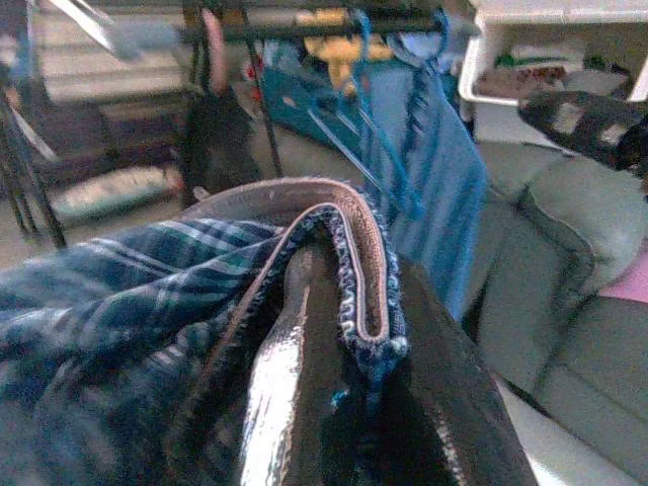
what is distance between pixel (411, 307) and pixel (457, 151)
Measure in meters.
0.543
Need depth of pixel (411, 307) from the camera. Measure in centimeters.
6.7
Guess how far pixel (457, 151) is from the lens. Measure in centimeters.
56.6
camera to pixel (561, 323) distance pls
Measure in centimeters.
82.9
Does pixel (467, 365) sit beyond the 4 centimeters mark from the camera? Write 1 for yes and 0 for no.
1
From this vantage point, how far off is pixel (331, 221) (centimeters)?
8.0
